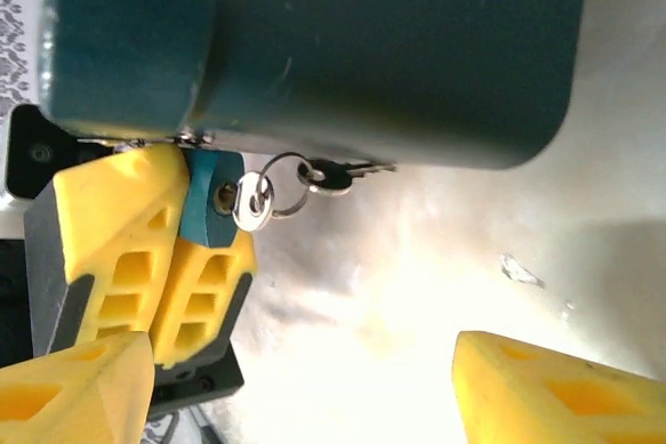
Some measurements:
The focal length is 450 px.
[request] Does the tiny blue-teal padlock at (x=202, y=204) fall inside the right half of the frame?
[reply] no
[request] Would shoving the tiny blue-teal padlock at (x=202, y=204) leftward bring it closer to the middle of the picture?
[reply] no
